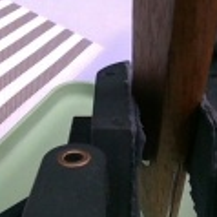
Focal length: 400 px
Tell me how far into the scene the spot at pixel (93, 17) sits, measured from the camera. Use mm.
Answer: ~447 millimeters.
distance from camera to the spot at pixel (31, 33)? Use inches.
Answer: ~15.6 inches.
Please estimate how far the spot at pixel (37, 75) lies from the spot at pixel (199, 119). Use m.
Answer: ~0.283 meters.
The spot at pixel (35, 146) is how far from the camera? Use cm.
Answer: ~29.1 centimeters.
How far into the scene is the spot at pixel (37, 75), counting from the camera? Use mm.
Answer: ~353 millimeters.
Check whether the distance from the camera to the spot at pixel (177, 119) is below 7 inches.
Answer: Yep.
